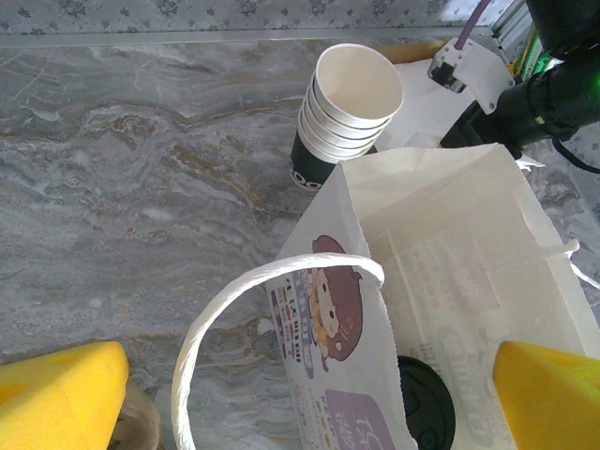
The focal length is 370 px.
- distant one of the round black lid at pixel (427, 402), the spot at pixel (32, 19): the spot at pixel (32, 19)
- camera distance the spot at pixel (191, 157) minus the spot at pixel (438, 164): 23.9 centimetres
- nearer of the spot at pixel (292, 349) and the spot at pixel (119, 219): the spot at pixel (292, 349)
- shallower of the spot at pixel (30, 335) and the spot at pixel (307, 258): the spot at pixel (307, 258)
